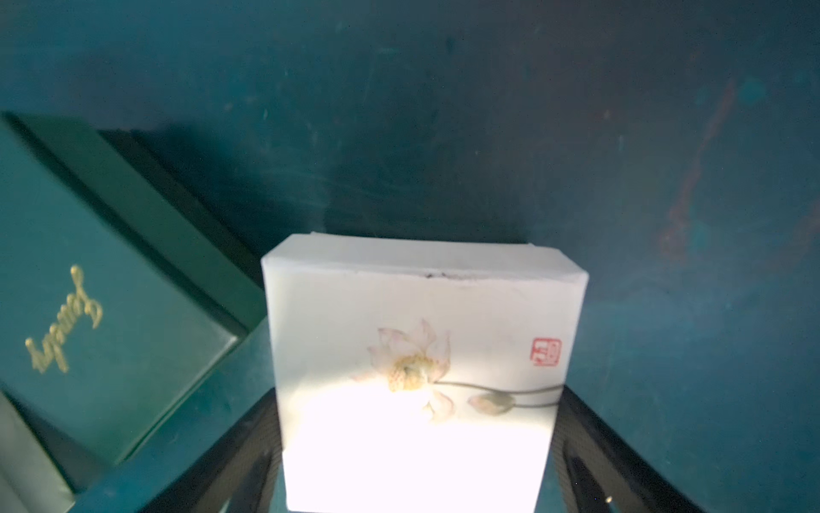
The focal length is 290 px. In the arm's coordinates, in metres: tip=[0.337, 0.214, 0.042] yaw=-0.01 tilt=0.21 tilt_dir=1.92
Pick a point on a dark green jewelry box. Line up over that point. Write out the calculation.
Dark green jewelry box: at (88, 289)
Going straight down, the gripper lands at: (410, 411)
Offset right in the picture ≈ -0.097 m
Offset up in the picture ≈ 0.039 m
Picture right, in the arm's axes = (cos(yaw), sin(yaw)) = (cos(-0.01), sin(-0.01)) = (1.000, -0.010)
Picture up, in the arm's axes = (-sin(yaw), cos(yaw)) = (0.010, 1.000)
Move = offset right · picture right + offset up · picture up = -0.097 · (1.000, -0.010) + 0.039 · (0.010, 1.000) = (-0.097, 0.040) m
Target = tip + move = (0.337, 0.214) + (-0.097, 0.040) = (0.240, 0.254) m
Length of the move = √((-0.097)² + 0.040²) = 0.105 m
Already lined up (within 0.02 m)? 0.105 ≥ 0.02, so no
